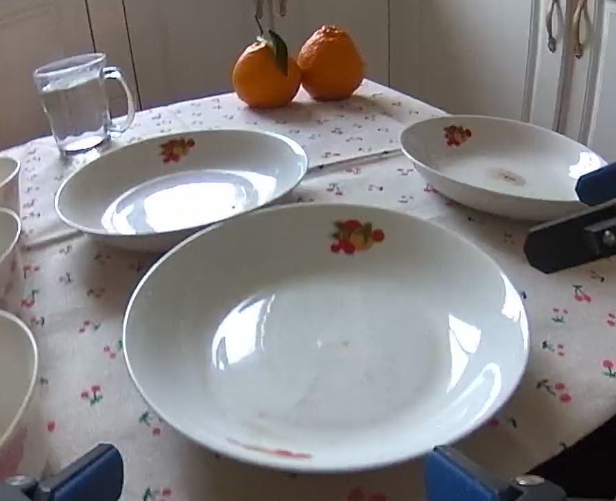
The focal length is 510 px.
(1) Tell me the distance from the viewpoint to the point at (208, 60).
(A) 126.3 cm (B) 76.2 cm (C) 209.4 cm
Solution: A
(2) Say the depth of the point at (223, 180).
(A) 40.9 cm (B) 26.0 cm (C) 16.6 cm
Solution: A
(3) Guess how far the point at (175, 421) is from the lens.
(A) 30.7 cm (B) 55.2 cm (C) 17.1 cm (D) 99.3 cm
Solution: C
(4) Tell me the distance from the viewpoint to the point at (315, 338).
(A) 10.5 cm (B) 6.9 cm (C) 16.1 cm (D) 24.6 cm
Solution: D
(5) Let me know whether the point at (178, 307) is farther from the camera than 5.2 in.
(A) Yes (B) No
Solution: A
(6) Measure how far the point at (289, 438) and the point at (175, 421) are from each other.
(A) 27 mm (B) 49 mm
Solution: B
